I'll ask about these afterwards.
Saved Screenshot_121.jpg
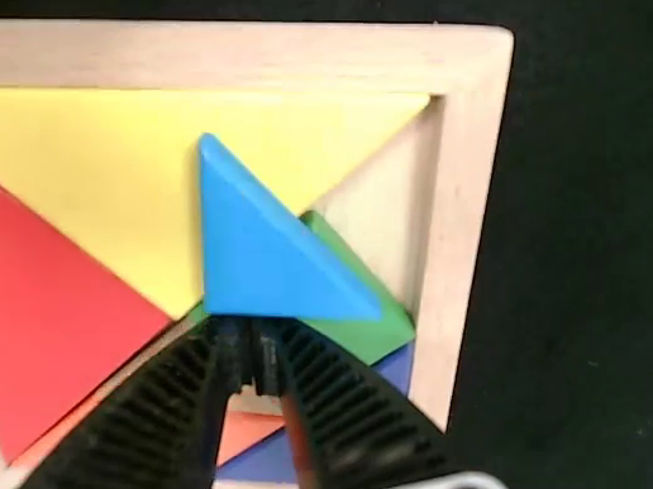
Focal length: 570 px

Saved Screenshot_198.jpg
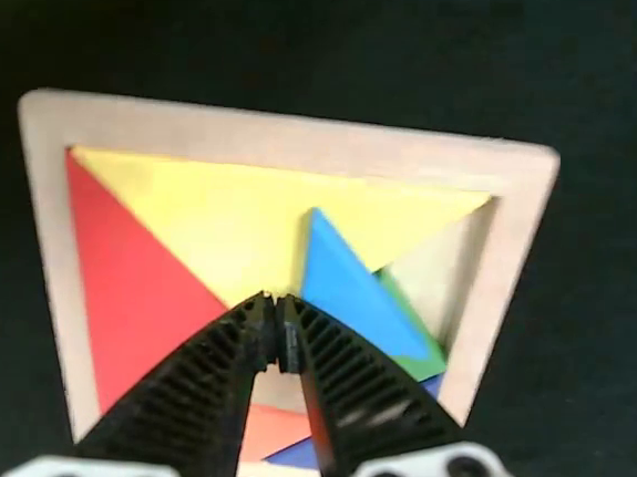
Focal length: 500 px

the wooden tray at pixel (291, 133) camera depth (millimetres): 120
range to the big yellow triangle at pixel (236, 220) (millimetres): 131
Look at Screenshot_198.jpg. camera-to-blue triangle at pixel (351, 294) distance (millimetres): 137
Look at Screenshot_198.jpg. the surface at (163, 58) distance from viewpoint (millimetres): 114
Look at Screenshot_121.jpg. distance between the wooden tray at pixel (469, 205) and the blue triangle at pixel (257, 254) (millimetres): 44
